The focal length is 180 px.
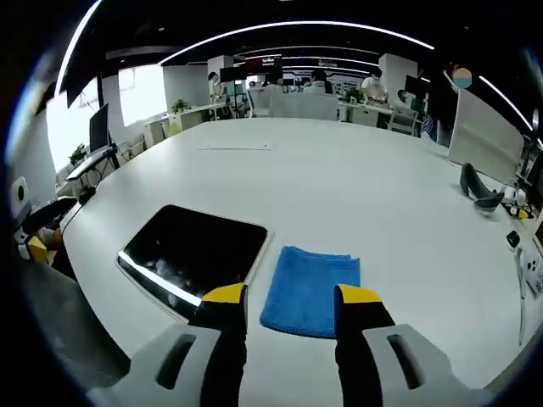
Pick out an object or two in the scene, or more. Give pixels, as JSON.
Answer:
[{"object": "dark rectangular mirror", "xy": [193, 253]}]

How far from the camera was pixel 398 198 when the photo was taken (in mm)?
307

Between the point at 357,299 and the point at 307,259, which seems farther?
the point at 307,259

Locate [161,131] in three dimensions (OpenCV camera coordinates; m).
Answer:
(-3.184, -1.978, 3.637)

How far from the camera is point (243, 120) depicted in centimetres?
102.2

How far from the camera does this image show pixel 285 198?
1.031 feet

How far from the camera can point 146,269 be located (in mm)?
184

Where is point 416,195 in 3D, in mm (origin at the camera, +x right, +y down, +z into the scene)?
(296, -25, 316)

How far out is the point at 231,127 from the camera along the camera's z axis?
0.87m

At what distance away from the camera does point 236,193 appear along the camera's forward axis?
0.33 m

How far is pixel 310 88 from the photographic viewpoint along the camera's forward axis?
1.70m

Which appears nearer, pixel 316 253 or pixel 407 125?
pixel 316 253

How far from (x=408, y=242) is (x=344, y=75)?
6.66m

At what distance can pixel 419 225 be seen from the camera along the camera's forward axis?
9.58 inches

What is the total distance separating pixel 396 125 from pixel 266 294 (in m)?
2.98

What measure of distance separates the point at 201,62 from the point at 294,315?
722.2 cm

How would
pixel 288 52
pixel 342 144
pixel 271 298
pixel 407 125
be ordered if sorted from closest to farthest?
1. pixel 271 298
2. pixel 342 144
3. pixel 407 125
4. pixel 288 52

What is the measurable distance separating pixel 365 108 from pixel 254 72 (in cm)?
185.6
